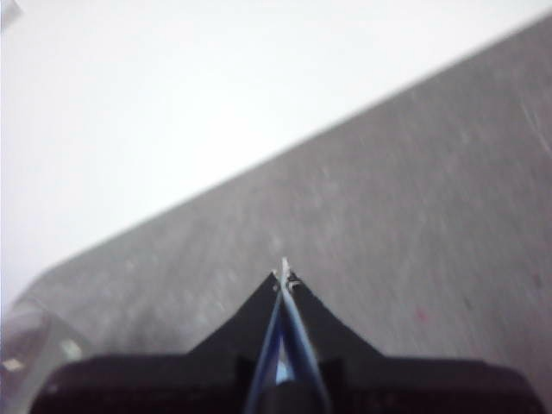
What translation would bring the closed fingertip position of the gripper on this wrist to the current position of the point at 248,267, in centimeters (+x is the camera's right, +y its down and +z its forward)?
(-4.5, 5.7, 38.4)

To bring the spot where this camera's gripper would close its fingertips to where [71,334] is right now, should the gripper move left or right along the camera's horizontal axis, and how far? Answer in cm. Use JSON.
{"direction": "left", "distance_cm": 20.3}

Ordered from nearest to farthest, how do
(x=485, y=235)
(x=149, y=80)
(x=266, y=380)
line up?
(x=266, y=380) < (x=485, y=235) < (x=149, y=80)

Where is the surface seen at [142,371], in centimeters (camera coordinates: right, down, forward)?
(-2.0, 2.3, 5.5)

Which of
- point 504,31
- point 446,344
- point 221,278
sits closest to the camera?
point 446,344

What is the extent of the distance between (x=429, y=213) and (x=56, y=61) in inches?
29.80

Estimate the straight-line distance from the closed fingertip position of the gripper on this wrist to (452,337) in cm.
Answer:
21.7

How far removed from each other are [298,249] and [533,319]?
0.884 feet

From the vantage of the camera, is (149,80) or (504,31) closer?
(504,31)

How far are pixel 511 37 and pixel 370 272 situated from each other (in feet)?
1.835

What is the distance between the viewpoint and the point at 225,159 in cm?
85.0

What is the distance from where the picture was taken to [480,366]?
0.058 metres

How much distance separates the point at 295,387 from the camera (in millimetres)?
89

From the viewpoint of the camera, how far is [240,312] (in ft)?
0.322

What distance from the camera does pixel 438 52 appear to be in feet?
2.309

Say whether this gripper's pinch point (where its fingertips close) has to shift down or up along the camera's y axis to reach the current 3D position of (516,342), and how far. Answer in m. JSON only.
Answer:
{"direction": "down", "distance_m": 0.068}

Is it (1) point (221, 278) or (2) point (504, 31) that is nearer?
(1) point (221, 278)

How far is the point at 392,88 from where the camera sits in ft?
2.439

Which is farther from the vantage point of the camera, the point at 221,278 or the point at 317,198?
the point at 317,198

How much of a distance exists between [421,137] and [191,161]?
502 millimetres

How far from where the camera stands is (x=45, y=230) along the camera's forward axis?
0.991m

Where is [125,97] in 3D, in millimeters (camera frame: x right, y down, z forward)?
(-322, -221, 799)

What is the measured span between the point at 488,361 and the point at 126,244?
0.768m

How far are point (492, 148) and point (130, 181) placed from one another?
74.1 centimetres

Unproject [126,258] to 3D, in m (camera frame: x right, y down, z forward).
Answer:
(-0.316, 0.106, 0.787)

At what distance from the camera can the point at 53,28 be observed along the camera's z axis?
736mm

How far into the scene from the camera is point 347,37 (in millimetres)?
705
